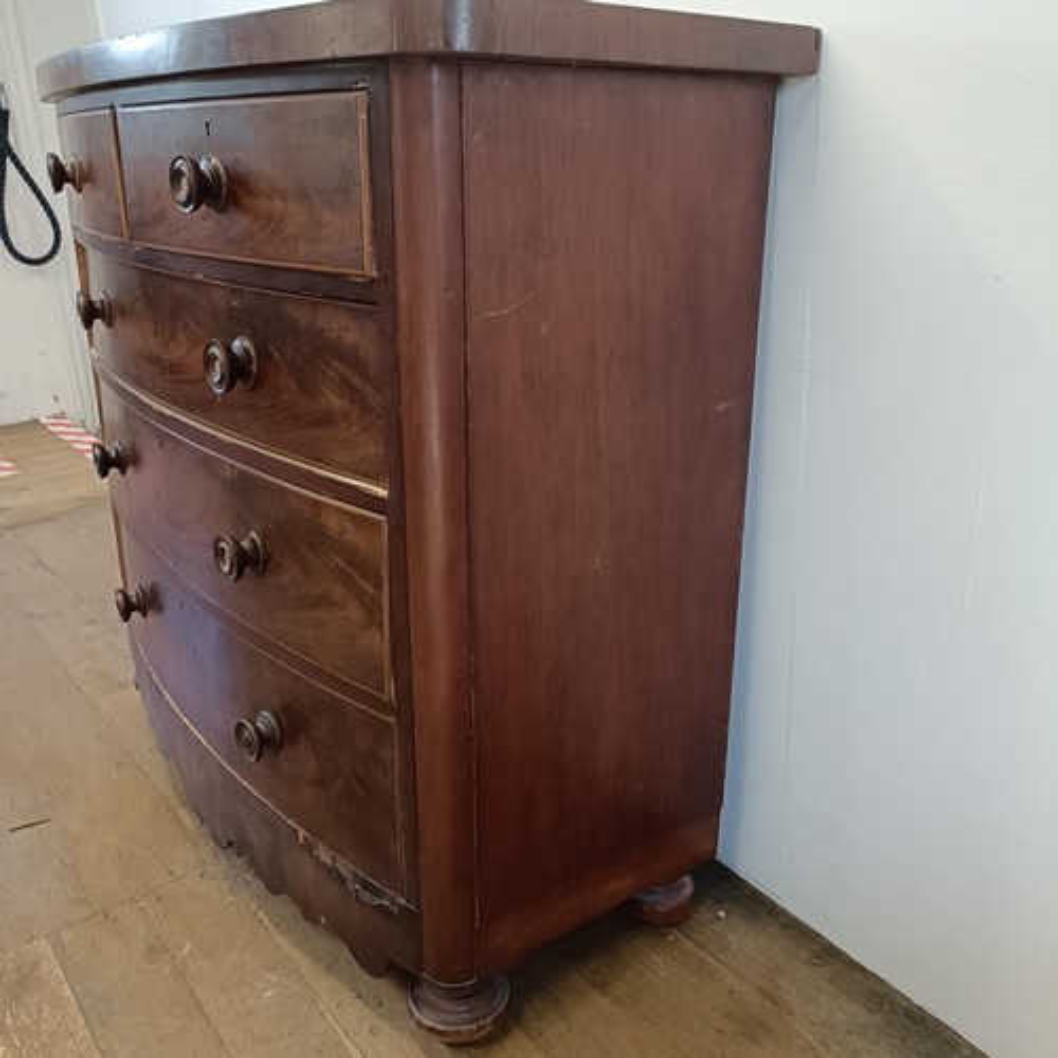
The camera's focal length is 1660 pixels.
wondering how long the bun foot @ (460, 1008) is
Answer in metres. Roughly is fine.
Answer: 0.1 m
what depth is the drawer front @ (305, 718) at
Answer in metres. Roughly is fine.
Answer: 1.7 m
